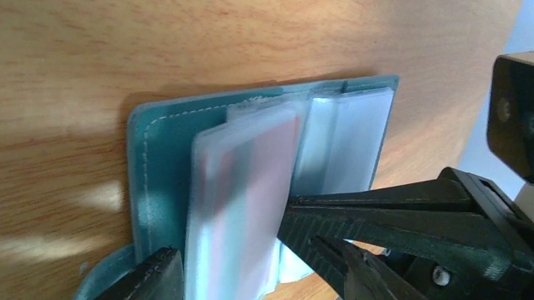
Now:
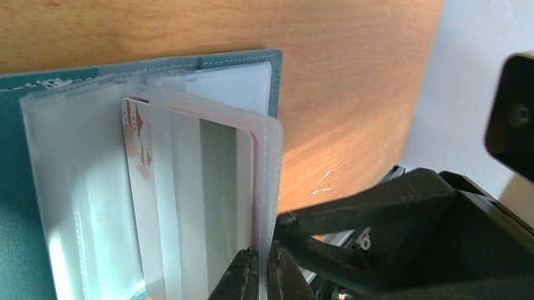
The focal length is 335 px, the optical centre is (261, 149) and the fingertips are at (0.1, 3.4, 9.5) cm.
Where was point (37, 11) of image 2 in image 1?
[210, 19]
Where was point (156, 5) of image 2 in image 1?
[296, 16]
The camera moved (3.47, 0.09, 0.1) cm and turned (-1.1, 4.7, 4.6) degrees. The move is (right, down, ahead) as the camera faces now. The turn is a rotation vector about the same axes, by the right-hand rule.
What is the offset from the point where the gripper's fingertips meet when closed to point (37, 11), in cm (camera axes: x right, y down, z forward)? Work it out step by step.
Same point in image 1: (210, 19)
Lens distortion: small
Corrected for the turn = (210, 19) rotated by (1.1, -4.7, -4.6) degrees = (170, 15)
Parallax in x = 170 - 37 = 133 px
Pixels from centre = 170 - 261 = -91 px
Depth = (focal length × move right - pixels from centre × move ahead) / parallax = (335 × 3.47 - (-91) × 0.1) / 133 = (1162.45 - (-9.1)) / 133 = 1171.55 / 133 = 8.8 cm
Right of the camera = (x - centre x) × depth / focal length = (37 - 261) × 8.8 / 335 = -5.9 cm
Down from the camera = (y - centre y) × depth / focal length = (11 - 149) × 8.8 / 335 = -3.6 cm
From the fingertips = (right, down, depth) - fingertips = (-5.9, -3.6, 8.8) - (0.1, 3.4, 9.5) = (-6.0, -7.0, -0.7) cm
Between the fingers? no
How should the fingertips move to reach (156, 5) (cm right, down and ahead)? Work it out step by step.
Same point in image 1: (296, 16)
Lens distortion: small
Corrected for the turn = (296, 16) rotated by (1.1, -4.7, -4.6) degrees = (258, 8)
Parallax in x = 258 - 156 = 102 px
Pixels from centre = 258 - 261 = -3 px
Depth = (focal length × move right - pixels from centre × move ahead) / parallax = (335 × 3.47 - (-3) × 0.1) / 102 = (1162.45 - (-0.3)) / 102 = 1162.75 / 102 = 11.4 cm
Right of the camera = (x - centre x) × depth / focal length = (156 - 261) × 11.4 / 335 = -3.6 cm
Down from the camera = (y - centre y) × depth / focal length = (5 - 149) × 11.4 / 335 = -4.9 cm
From the fingertips = (right, down, depth) - fingertips = (-3.6, -4.9, 11.4) - (0.1, 3.4, 9.5) = (-3.7, -8.3, 1.9) cm
Between the fingers? no
